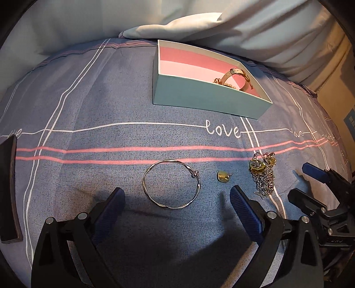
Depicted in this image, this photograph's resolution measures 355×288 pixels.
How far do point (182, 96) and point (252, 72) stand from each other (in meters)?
0.33

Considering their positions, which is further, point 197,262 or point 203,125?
point 203,125

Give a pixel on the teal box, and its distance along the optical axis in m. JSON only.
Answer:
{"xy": [199, 99], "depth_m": 0.177}

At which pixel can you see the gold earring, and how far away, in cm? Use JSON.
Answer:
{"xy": [223, 176], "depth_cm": 14.0}

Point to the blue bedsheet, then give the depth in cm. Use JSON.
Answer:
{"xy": [88, 99], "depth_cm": 16.4}

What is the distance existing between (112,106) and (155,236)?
0.16 metres

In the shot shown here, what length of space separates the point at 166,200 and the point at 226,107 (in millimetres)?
158

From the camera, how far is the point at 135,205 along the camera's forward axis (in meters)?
0.11

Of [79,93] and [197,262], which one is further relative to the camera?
[79,93]

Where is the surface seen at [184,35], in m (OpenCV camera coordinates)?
(0.017, -0.291, 0.259)

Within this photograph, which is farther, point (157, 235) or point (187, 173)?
point (187, 173)

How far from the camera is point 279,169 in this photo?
0.568 ft

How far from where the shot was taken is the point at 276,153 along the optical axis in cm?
18.9

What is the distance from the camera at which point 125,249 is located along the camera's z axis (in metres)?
0.09

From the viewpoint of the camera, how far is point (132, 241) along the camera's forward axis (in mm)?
91

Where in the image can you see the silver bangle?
[172, 184]

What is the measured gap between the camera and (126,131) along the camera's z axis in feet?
0.48

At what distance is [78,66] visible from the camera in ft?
0.68

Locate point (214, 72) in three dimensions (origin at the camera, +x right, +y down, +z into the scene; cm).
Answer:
(8.6, -18.1, 27.5)

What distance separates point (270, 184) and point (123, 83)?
10.59 inches

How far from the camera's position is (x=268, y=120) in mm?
227
